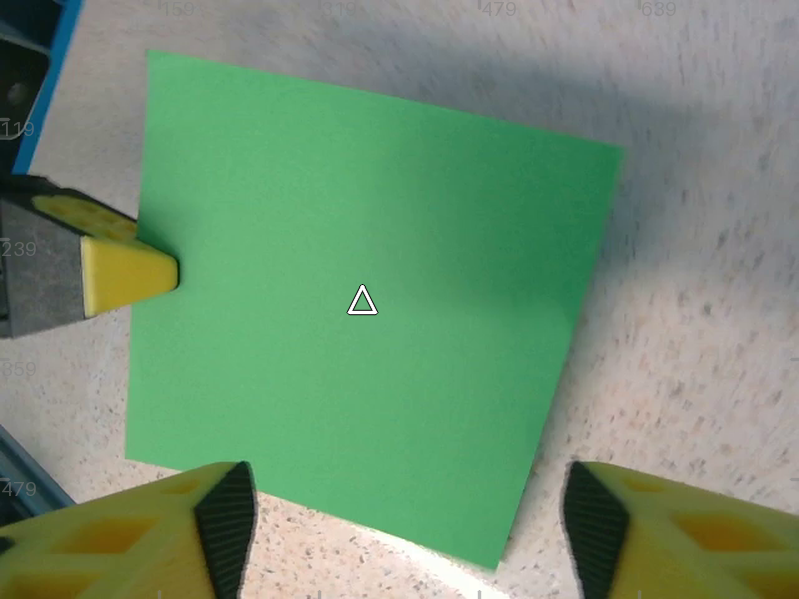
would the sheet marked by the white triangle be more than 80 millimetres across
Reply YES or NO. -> YES
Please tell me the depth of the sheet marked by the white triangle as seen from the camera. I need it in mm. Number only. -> 211
